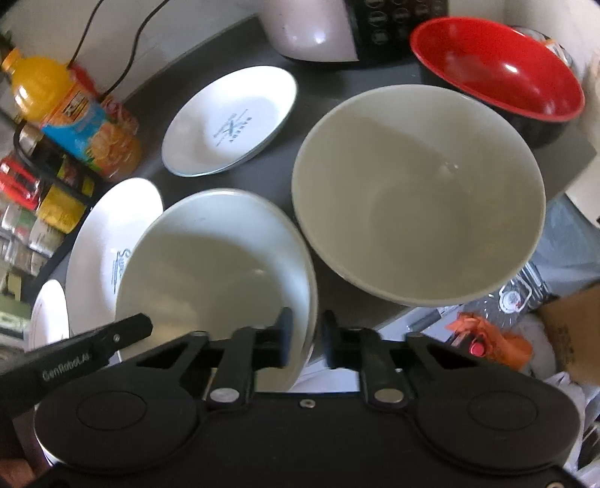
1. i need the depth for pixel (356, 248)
17.8 cm
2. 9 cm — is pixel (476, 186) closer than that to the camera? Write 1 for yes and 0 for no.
0
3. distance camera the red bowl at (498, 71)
20.4 cm
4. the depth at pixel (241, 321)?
18.8 cm
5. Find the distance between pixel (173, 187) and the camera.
31.2 cm
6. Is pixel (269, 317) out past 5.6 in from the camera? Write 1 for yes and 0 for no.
1
